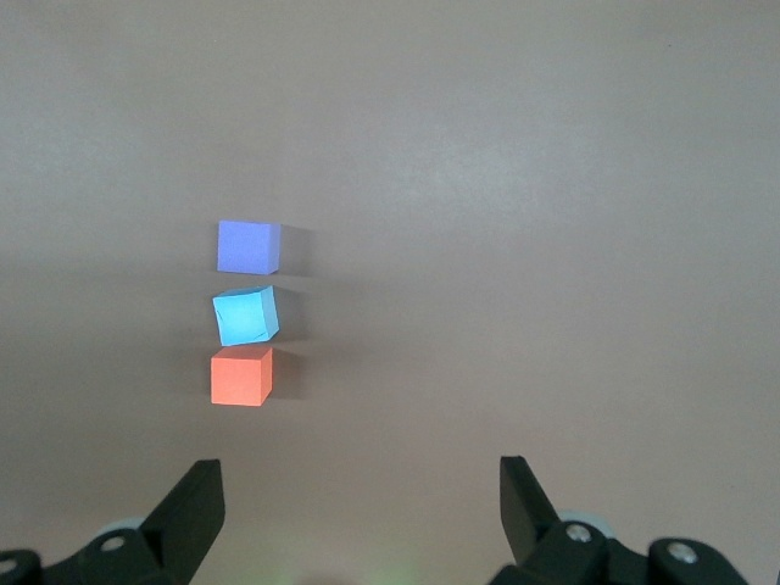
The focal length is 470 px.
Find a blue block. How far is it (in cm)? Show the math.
Location: (248, 246)
Endpoints: (247, 272), (250, 223)
Apparent size = sqrt((250 - 247)^2 + (272 - 223)^2) = 49 px
Physical size: about 5.7 cm
Distance from the camera = focal length * physical size / apparent size = 470 * 5.7 / 49 = 54.7 cm
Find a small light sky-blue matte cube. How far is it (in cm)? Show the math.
Location: (248, 319)
Endpoints: (217, 320), (276, 311)
Apparent size = sqrt((276 - 217)^2 + (320 - 311)^2) = 60 px
Physical size: about 7.3 cm
Distance from the camera = focal length * physical size / apparent size = 470 * 7.3 / 60 = 57.2 cm
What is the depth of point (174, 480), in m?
0.669
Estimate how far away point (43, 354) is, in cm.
63.3
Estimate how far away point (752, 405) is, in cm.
65.5
